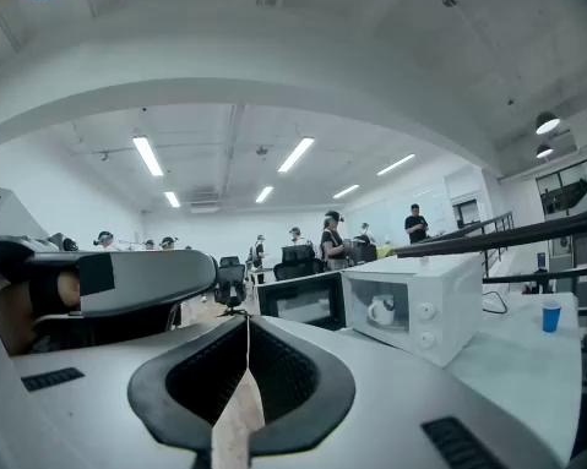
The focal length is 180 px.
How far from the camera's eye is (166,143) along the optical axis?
2.69 metres

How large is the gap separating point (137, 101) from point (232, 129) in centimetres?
233.8

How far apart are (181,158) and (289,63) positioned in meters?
3.41

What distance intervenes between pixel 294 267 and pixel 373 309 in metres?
1.09

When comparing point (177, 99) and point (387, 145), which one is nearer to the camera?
point (177, 99)

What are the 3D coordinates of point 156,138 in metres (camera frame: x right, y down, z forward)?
(-2.416, -1.744, 2.483)

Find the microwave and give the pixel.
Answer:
(422, 307)

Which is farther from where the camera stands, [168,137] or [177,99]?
[168,137]

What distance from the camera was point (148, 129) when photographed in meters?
2.20

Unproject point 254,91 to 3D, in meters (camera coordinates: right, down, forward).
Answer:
(-0.218, -0.934, 0.986)

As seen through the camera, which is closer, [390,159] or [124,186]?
[124,186]

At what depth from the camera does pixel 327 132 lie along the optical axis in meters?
3.77

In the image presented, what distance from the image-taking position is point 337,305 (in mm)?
732

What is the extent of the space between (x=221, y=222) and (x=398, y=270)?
5.43 m

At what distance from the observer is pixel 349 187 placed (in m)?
5.91

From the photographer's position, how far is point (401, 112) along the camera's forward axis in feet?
4.89

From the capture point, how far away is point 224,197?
535.3 cm

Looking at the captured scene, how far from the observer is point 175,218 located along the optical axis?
15.982ft
